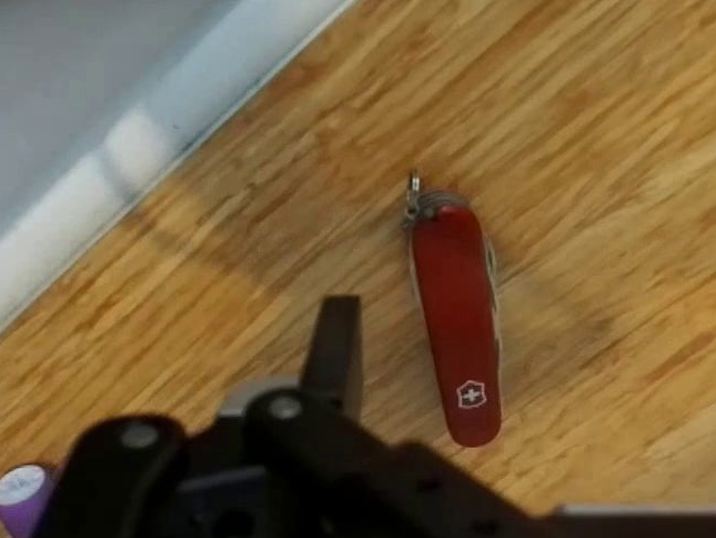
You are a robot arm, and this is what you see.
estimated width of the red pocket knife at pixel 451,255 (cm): 2.1
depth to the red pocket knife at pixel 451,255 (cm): 22.9
